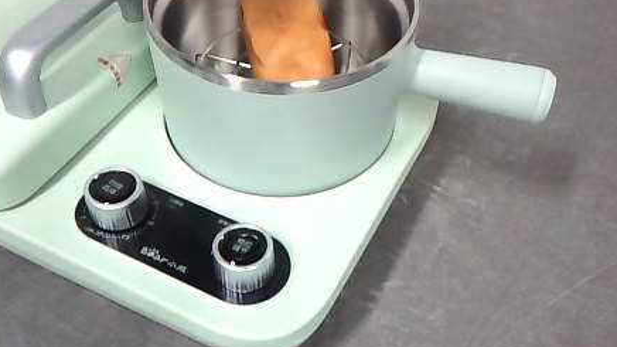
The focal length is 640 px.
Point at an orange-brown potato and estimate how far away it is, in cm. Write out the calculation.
Location: (285, 24)
Endpoints: (245, 37), (324, 19)
Size in pixels = √((324 − 245)² + (37 − 19)²) = 81 px
Actual size ≈ 4.6 cm
Depth = focal length × actual size ÷ size in pixels = 640 × 4.6 ÷ 81 = 36.3 cm
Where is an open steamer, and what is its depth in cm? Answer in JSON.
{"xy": [279, 115], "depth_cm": 33.4}
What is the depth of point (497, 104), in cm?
36.3
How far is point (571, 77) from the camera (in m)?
0.55
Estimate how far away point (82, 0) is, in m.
0.39
